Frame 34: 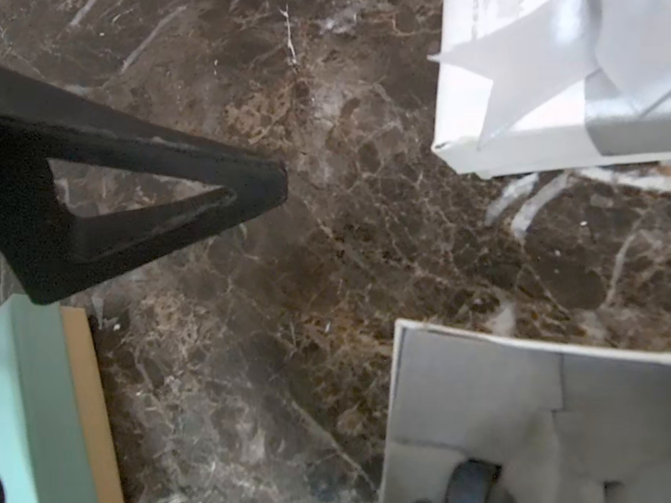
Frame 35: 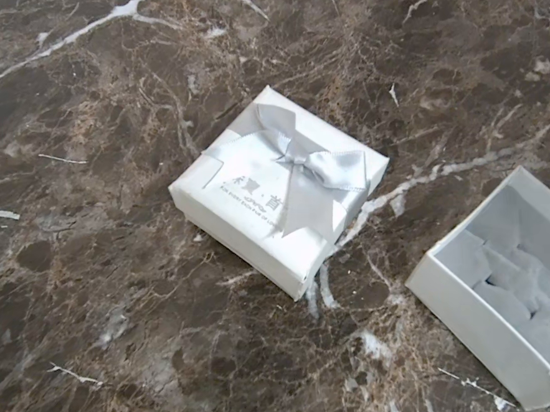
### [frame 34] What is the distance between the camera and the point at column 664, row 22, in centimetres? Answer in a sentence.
I'd say 8.9 cm.

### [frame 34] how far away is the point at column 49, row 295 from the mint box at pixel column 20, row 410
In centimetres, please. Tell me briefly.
Roughly 4.6 cm.

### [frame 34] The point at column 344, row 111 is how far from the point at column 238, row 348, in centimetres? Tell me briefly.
8.4 cm

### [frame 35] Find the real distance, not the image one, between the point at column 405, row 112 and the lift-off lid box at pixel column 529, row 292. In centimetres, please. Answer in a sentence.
My estimate is 12.6 cm.

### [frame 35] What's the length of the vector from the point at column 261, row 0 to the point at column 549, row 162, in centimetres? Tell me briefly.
~21.9 cm

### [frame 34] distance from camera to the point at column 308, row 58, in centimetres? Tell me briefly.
Approximately 20.0 cm.

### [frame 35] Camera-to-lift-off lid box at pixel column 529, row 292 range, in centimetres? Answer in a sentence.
It's 17.7 cm away.

